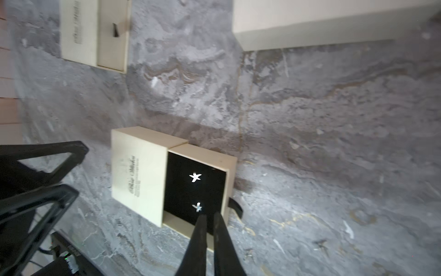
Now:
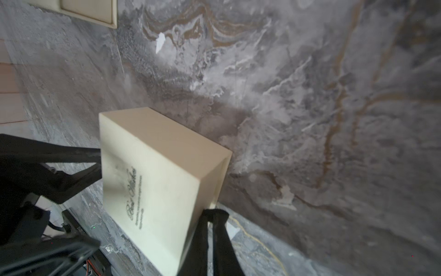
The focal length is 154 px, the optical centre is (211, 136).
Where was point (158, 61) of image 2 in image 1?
[153, 92]
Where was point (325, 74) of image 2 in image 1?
[233, 95]
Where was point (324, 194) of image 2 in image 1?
[242, 153]
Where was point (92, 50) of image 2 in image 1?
[105, 86]
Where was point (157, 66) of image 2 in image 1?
[152, 95]
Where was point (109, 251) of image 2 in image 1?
[102, 258]
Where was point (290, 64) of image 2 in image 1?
[219, 91]
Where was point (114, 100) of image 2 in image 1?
[120, 118]
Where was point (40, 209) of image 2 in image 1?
moved
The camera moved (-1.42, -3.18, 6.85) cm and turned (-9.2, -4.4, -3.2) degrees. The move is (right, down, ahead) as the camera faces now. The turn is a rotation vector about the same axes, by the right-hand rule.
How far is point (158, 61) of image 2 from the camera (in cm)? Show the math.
In image 1: (153, 92)
Lens distortion: small, but non-square pixels can throw off triangulation
Depth by eye: about 10.9 cm
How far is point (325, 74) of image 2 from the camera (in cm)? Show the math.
In image 1: (233, 95)
Lens distortion: small
With the camera's turn undone = (233, 95) rotated by (9.2, 4.4, 3.2) degrees = (250, 68)
Shift in x = 250 - 325 = -75 px
Pixels from centre = 250 - 211 = 39 px
Depth = (focal length * move right - pixels from centre * move ahead) / shift = (154 * (-1.42) - 39 * 6.85) / (-75) = (-218.68 - 267.15) / (-75) = -485.83 / (-75) = 6.5 cm
